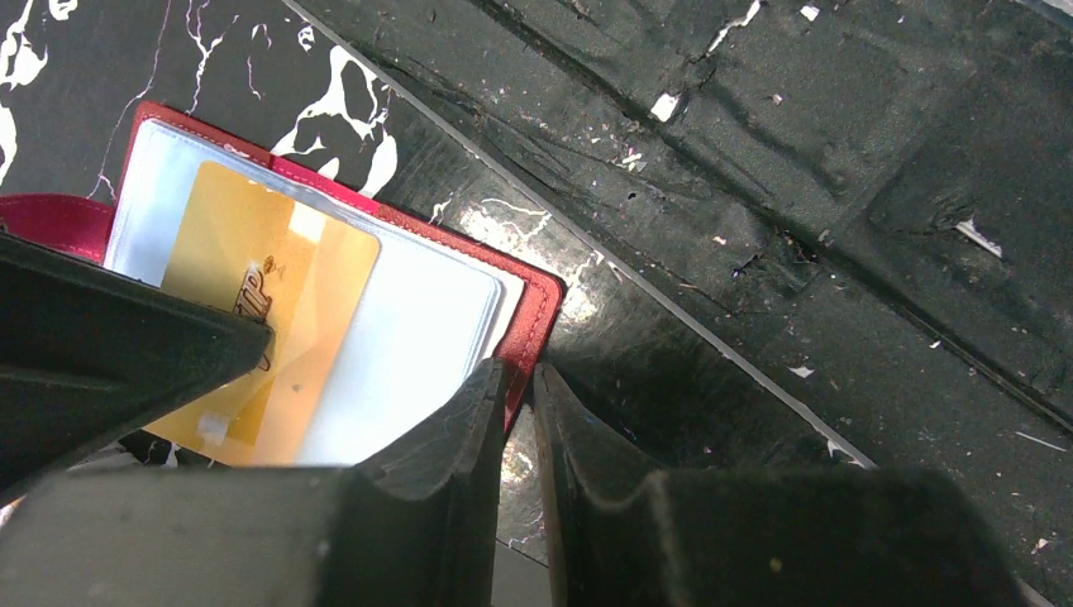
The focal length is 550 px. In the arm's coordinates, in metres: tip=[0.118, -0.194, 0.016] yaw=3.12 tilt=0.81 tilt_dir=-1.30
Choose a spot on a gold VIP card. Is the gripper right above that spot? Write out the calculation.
Gold VIP card: pixel (270, 262)
Going straight down, the gripper lands at: (518, 373)
Offset right in the image ≈ -0.071 m
Offset up in the image ≈ 0.029 m
Image right, in the arm's axes = (cos(yaw), sin(yaw)) = (cos(3.12), sin(3.12)) = (-1.000, 0.022)
Image up, in the arm's axes = (-sin(yaw), cos(yaw)) = (-0.022, -1.000)
Move = offset right × image right + offset up × image up = -0.071 × (-1.000, 0.022) + 0.029 × (-0.022, -1.000) = (0.070, -0.031) m
Goal = tip + move = (0.118, -0.194) + (0.070, -0.031) = (0.188, -0.225) m
Distance to move = √(0.070² + (-0.031)²) = 0.077 m
Lined up (within 0.02 m)? 0.077 ≥ 0.02, so no
